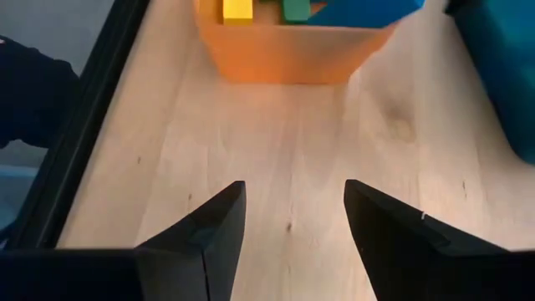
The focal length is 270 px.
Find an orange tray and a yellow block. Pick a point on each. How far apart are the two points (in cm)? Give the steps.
Orange tray: pixel (264, 51), depth ≈ 17.5 cm
Yellow block: pixel (232, 17), depth ≈ 16.6 cm
Offset across the image ≈ 2.6 cm
Depth offset = 17.5 − 16.6 = 0.9 cm
Total distance = √(offset across the image² + depth offset²) = √(2.6² + 0.9²) = 2.8 cm
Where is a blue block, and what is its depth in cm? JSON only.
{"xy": [369, 13], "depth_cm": 15.7}
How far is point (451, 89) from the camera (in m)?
0.224
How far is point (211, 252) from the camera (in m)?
0.063
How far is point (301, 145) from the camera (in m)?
0.203
